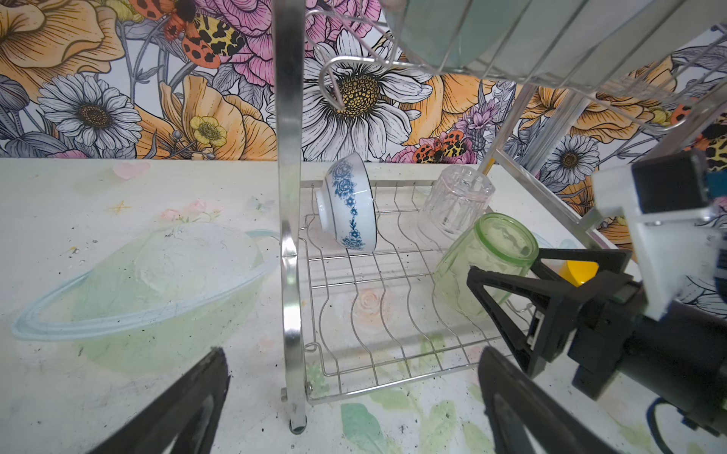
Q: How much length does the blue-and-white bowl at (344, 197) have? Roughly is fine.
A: about 10 cm
